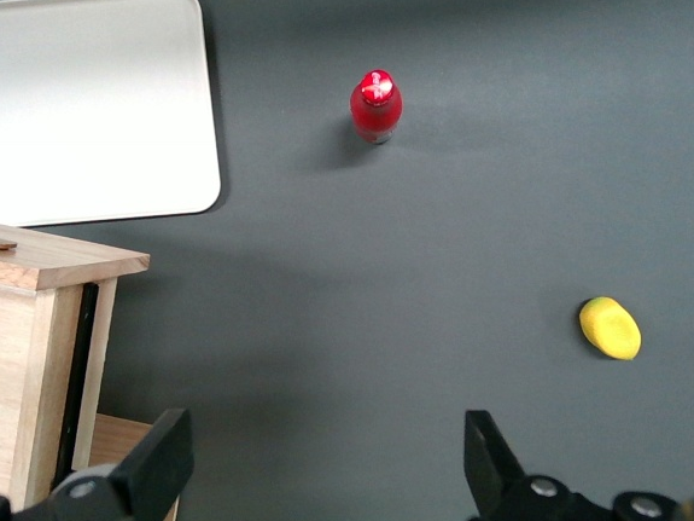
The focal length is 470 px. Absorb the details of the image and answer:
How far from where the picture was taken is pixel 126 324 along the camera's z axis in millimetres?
610

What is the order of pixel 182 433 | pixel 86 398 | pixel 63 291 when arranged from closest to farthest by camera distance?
pixel 182 433
pixel 63 291
pixel 86 398

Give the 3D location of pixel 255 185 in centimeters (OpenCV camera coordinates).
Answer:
(-11.4, -9.4, 58.2)

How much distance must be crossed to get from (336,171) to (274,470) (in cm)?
40.5

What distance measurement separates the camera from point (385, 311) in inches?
23.39

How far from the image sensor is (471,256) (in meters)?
0.582

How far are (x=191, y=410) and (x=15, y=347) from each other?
0.299 m

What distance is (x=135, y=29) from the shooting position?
1.855 ft

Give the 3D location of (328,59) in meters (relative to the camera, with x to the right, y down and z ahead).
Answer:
(-0.022, -0.243, 0.561)

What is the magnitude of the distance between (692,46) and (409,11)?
13.32 inches

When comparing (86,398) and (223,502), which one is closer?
(86,398)

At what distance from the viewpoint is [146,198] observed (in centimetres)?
58.9

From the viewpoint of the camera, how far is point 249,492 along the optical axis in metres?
0.630

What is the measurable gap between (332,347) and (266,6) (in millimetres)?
428

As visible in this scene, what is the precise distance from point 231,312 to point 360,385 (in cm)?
19.2

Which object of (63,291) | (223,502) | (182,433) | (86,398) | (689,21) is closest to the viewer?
(182,433)

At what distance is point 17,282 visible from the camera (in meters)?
0.294

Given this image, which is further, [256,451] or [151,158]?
[256,451]

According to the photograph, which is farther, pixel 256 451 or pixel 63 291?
pixel 256 451

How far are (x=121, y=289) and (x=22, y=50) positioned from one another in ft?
1.044

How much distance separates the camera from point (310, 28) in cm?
55.7

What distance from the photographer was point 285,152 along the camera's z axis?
575mm

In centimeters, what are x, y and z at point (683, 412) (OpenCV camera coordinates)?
(43.8, 19.8, 59.5)
